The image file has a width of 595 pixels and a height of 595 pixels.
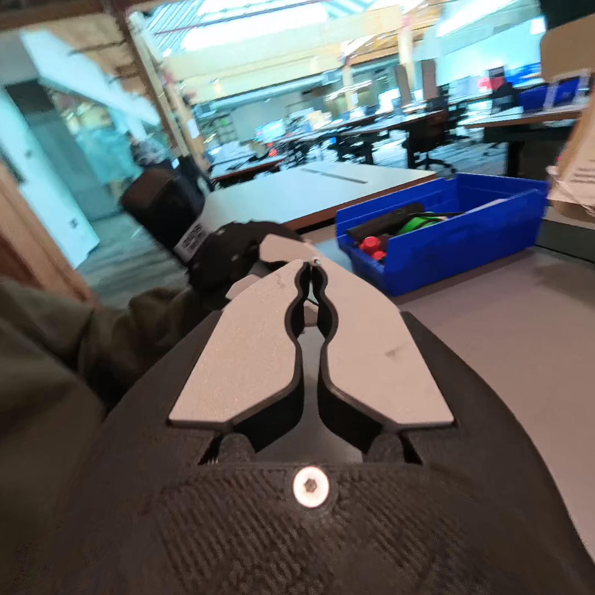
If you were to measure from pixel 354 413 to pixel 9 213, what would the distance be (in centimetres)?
91.9

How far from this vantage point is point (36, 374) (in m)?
0.315

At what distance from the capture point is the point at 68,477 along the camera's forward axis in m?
0.272

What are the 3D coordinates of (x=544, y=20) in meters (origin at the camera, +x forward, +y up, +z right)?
(1.321, 1.382, 1.238)

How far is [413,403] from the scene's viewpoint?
0.068m

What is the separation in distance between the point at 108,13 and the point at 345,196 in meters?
5.152

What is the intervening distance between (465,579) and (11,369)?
394 mm

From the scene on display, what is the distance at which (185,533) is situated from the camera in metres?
0.048

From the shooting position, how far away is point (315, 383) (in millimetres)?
353

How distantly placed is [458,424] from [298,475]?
3.6 centimetres

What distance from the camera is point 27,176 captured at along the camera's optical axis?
12.974 feet

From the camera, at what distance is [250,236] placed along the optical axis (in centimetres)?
26.5

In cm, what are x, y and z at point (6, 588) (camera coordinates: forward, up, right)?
(22.5, -19.7, -19.7)

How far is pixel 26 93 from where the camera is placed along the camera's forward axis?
13.656ft

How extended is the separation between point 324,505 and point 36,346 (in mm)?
410

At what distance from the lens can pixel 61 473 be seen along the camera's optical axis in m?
0.273

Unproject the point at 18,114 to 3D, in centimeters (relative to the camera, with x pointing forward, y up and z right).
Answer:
(420.0, 259.2, -387.0)
